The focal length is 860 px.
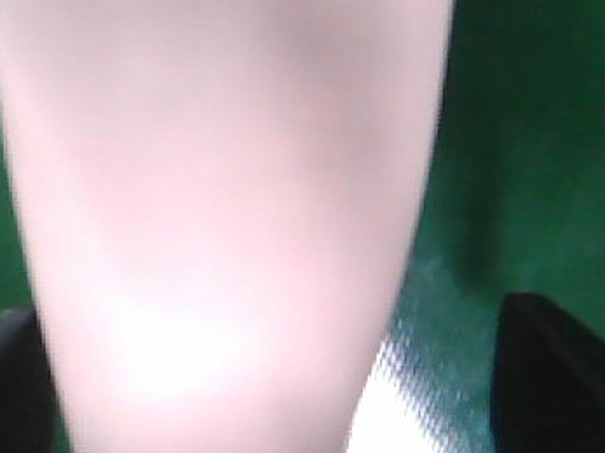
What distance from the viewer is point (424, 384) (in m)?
0.16

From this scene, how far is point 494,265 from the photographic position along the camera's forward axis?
0.490 ft

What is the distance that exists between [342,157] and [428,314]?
7.0 cm

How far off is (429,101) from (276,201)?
24mm

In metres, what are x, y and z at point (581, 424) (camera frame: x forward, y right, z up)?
(0.093, 0.029, -0.020)

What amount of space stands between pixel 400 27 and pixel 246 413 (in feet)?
0.14

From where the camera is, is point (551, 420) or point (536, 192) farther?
point (536, 192)

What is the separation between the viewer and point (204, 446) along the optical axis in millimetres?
95

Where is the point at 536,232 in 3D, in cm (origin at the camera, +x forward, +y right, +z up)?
(14.7, 3.9, -0.1)

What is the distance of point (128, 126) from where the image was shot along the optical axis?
0.268ft

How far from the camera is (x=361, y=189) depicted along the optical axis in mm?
91

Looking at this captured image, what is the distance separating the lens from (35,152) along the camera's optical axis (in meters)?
0.09

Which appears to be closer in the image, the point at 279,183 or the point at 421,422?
the point at 279,183

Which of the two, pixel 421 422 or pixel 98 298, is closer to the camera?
pixel 98 298

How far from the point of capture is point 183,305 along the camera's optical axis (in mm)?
88

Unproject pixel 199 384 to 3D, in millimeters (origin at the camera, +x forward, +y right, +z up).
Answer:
(92, -11, -16)

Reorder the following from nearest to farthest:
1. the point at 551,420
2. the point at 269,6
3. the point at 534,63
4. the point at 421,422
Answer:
the point at 269,6 → the point at 551,420 → the point at 534,63 → the point at 421,422

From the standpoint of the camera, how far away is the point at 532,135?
13.9 cm

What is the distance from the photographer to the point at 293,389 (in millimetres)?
95

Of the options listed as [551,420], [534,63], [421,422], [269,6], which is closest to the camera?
[269,6]

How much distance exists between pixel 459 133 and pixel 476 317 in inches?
1.36

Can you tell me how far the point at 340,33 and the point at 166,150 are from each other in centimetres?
2.0

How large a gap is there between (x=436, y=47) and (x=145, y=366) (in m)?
0.05
